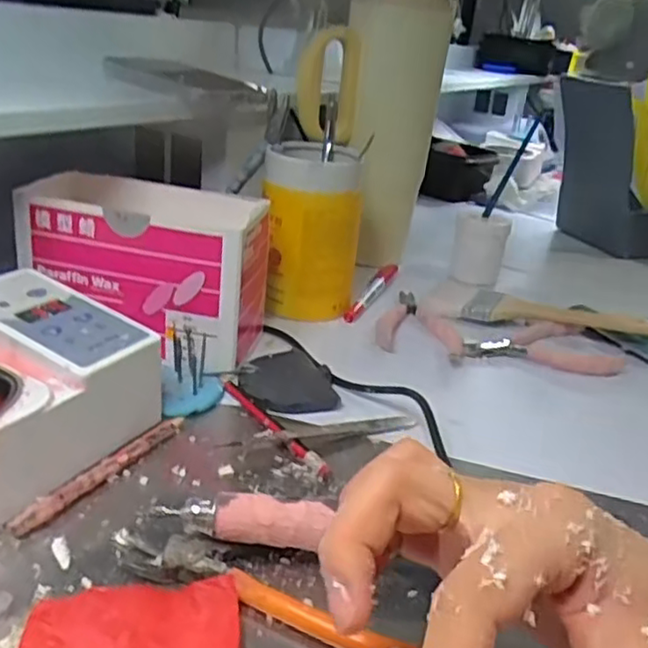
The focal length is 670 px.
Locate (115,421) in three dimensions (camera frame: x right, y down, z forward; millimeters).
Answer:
(-114, 53, 364)

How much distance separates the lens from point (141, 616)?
27.1 centimetres

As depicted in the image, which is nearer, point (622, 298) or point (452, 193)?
point (622, 298)

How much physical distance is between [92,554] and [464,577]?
0.631ft

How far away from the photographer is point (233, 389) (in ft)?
1.423

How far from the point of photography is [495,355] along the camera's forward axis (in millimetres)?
528

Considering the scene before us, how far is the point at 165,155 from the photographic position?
60.5cm

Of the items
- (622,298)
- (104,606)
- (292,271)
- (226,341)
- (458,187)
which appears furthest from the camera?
(458,187)

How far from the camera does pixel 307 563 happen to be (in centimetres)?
30.7

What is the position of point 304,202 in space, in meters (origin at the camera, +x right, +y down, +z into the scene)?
(-0.015, -0.093, 0.512)

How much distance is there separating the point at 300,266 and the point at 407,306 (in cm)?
10.9

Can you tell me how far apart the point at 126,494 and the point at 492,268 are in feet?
1.470

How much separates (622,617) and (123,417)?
0.892ft

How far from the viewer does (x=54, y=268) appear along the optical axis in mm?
443

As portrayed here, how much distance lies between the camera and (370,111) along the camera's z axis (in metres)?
0.630

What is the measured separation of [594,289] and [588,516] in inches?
24.86

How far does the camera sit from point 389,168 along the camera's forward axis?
2.187 ft

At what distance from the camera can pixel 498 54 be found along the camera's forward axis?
162.5 cm

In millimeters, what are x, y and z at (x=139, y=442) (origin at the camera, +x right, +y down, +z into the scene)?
(-101, 65, 364)

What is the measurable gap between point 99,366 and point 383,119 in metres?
0.405

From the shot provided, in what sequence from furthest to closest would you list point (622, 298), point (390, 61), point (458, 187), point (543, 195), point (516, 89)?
point (516, 89)
point (543, 195)
point (458, 187)
point (622, 298)
point (390, 61)

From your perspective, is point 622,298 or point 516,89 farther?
point 516,89

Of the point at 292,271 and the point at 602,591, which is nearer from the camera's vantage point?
the point at 602,591
